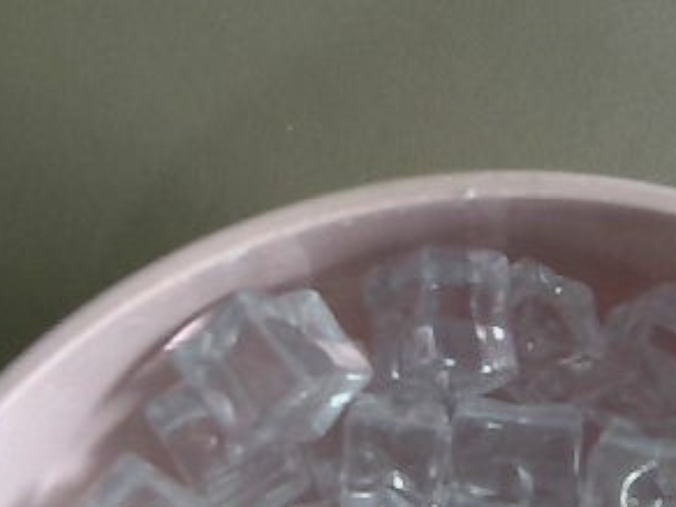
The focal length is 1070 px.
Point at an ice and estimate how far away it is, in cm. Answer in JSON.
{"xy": [515, 452], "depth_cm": 19.4}
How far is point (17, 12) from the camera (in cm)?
23.0
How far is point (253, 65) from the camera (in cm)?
23.6
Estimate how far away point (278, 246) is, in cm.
14.9
